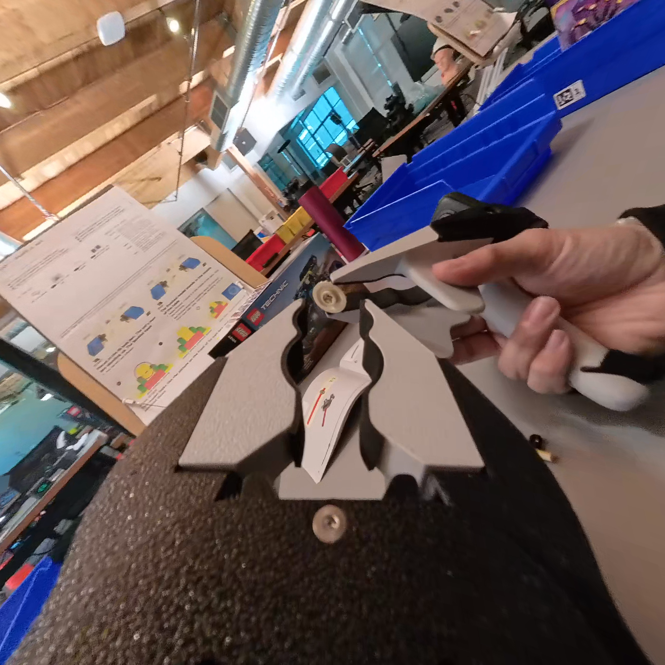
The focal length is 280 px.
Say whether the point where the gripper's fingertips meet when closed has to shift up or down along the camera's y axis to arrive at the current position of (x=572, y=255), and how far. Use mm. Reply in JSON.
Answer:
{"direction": "up", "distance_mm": 25}

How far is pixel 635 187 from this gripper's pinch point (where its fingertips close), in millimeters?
332

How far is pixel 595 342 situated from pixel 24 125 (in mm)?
5220

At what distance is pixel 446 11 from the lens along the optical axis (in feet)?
2.827

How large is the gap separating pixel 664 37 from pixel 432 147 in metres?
0.324

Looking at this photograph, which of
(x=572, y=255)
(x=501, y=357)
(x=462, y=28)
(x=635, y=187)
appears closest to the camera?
(x=572, y=255)

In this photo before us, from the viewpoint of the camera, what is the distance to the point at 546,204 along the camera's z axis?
33.9 cm

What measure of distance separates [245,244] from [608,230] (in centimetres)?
282.2

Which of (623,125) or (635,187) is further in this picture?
(623,125)

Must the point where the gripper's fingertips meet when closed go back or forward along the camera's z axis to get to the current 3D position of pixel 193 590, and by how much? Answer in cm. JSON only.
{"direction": "back", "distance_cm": 11.0}

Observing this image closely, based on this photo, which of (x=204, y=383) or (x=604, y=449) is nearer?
(x=204, y=383)

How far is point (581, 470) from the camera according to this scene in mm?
155

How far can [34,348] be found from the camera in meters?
3.927

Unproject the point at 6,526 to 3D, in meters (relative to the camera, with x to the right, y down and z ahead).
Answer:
(-1.715, 1.022, 1.469)

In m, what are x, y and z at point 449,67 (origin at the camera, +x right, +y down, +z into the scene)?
(1.156, -2.625, 2.766)

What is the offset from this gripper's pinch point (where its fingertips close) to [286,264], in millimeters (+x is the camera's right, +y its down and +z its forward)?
(-75, -97, 304)

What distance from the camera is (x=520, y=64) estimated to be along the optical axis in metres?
0.659

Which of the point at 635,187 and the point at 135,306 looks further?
the point at 135,306

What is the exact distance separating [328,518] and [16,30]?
416.6 cm

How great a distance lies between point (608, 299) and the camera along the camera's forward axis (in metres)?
0.150

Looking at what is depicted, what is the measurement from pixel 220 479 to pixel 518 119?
58.0 cm

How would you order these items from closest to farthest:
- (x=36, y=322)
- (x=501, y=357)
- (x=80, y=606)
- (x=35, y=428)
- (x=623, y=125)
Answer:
(x=80, y=606) → (x=501, y=357) → (x=623, y=125) → (x=36, y=322) → (x=35, y=428)

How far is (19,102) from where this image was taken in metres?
2.922

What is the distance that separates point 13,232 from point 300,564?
5996 millimetres

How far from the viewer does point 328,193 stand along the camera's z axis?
2173 mm

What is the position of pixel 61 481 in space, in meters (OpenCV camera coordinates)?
(-1.289, 0.711, 1.327)

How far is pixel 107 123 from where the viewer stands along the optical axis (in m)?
3.539
